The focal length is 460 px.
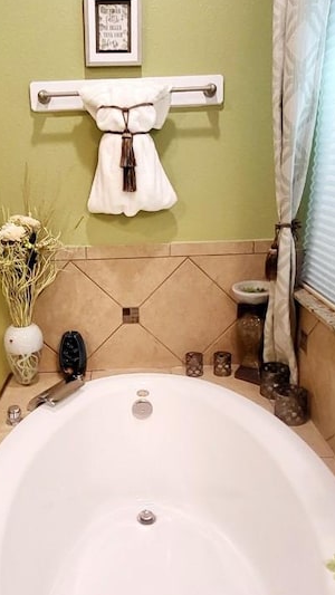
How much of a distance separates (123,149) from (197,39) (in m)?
0.45

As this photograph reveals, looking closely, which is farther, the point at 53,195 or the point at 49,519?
the point at 53,195

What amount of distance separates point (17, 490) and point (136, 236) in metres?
0.94

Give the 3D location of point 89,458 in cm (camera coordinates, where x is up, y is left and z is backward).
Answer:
(-52, 26, -151)

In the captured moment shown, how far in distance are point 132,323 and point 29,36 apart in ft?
3.46

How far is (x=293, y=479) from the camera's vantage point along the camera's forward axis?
45.1 inches

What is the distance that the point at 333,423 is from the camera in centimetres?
132

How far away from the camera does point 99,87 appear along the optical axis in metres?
1.45

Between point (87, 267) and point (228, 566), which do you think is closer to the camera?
point (228, 566)

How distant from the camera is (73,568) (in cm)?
132

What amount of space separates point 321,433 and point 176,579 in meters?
0.58

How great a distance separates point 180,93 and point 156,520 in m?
1.41

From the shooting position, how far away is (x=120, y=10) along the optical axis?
4.74 feet

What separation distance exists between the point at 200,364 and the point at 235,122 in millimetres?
875

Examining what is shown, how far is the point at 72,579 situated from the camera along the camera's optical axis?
128 centimetres

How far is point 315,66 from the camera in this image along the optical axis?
1285 millimetres

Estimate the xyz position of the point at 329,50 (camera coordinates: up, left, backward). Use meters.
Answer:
(0.70, -0.45, -1.32)

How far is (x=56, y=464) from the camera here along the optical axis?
4.37 ft

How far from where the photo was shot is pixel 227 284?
68.9 inches

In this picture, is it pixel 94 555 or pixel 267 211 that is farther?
pixel 267 211

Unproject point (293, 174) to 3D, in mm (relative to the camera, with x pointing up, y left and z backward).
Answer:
(370, -367, -1399)
